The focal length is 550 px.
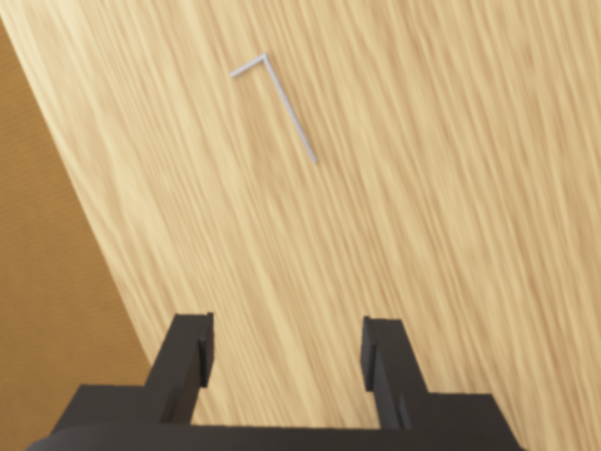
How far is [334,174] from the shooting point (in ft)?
1.325

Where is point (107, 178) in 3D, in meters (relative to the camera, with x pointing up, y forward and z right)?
(0.040, 0.465, -0.165)

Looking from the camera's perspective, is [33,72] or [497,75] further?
[33,72]

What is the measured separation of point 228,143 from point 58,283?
1289 millimetres

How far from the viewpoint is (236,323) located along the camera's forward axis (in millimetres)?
468

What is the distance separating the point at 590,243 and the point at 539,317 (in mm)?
63

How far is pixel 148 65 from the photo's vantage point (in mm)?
423

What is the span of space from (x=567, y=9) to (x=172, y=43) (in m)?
0.270

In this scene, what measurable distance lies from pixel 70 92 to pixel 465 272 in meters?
0.345

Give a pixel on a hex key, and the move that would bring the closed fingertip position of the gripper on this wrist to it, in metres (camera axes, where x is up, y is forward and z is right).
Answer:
[283, 95], offset (0.124, 0.243, -0.009)

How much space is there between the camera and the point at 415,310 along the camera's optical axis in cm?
41.6

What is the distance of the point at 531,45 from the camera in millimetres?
342

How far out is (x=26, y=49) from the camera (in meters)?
0.452

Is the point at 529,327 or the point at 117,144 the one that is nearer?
the point at 529,327

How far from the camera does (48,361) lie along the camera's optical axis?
1.626 m

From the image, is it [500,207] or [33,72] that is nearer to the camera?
[500,207]

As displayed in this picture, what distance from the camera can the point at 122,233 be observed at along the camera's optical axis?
476mm

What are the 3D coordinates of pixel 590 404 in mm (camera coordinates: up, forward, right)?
(-128, 396, 209)
